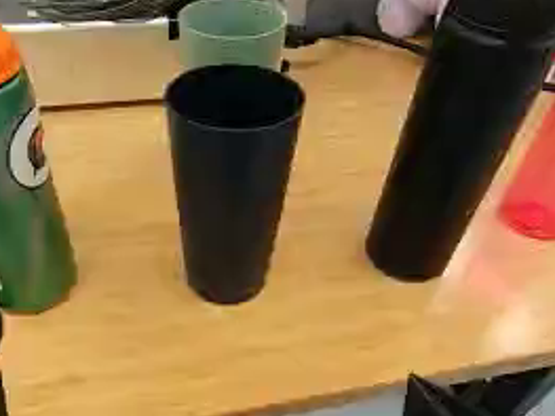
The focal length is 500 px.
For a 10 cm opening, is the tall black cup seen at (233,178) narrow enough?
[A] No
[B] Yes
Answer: B
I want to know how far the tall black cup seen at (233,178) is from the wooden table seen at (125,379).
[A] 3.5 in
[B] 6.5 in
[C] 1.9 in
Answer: B
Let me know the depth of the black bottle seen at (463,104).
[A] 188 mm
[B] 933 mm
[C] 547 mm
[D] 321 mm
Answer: D
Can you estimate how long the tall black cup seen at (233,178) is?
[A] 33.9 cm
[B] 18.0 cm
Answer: B
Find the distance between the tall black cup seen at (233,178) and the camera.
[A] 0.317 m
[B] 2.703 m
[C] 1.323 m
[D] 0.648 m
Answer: A
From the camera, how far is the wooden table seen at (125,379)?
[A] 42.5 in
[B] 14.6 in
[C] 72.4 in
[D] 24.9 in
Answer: B
